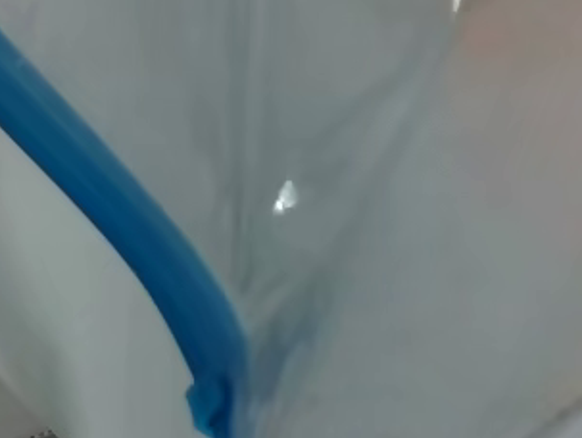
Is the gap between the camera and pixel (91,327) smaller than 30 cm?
No
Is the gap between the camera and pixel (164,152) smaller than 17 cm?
No
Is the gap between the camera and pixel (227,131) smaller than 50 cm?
Yes
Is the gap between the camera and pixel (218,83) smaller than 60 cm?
Yes
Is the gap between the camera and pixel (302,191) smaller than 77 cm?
Yes
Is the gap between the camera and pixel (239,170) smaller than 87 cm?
Yes
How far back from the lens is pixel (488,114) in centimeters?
28.8 cm
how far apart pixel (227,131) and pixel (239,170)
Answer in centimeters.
1.3 cm
